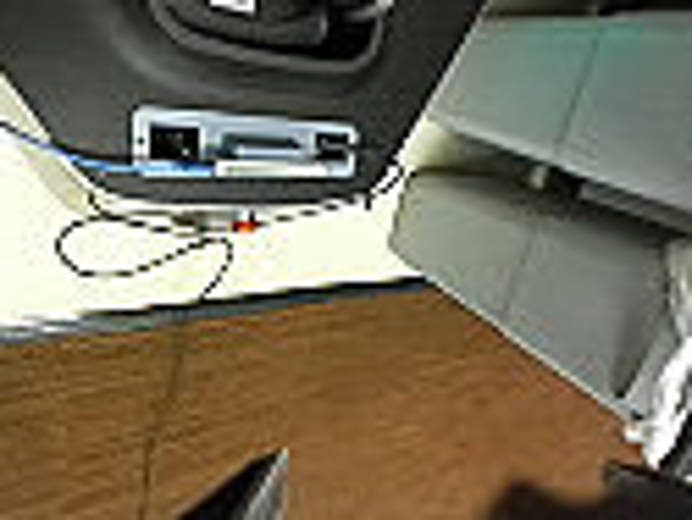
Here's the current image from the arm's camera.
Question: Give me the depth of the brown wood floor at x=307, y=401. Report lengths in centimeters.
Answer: Around 112.3 centimeters.

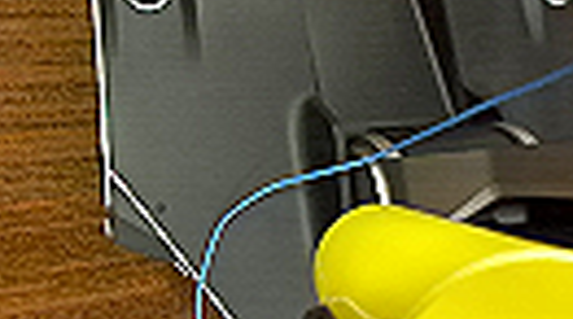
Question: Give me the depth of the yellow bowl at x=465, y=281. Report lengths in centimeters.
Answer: Around 14.9 centimeters.

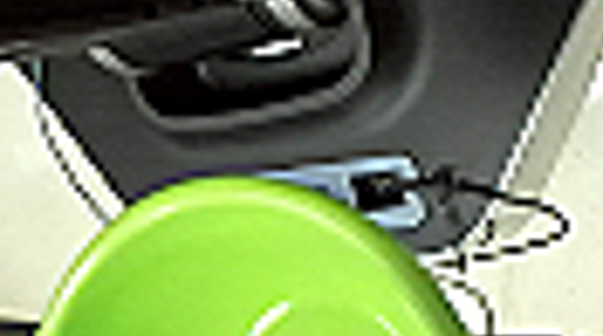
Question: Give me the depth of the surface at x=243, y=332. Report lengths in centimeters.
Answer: Around 18.8 centimeters.

